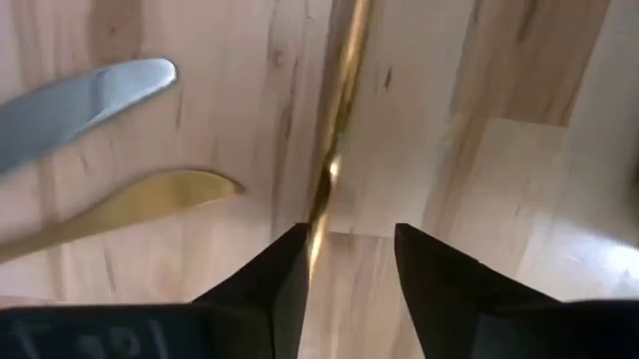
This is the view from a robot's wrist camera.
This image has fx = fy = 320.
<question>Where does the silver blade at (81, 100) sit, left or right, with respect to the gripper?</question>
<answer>left</answer>
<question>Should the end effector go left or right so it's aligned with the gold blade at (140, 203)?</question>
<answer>left</answer>
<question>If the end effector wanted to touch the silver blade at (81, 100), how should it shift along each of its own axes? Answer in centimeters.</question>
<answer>left: 8.9 centimeters, up: 4.3 centimeters and forward: 0.8 centimeters</answer>
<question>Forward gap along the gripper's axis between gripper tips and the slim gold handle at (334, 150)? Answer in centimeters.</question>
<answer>1.2 centimeters</answer>
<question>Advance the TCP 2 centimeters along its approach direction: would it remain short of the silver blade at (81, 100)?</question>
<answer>no</answer>
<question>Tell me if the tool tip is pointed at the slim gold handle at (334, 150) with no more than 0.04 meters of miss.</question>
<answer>yes</answer>
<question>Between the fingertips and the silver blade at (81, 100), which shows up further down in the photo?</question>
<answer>the fingertips</answer>
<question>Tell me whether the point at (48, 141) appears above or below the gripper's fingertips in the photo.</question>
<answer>above</answer>
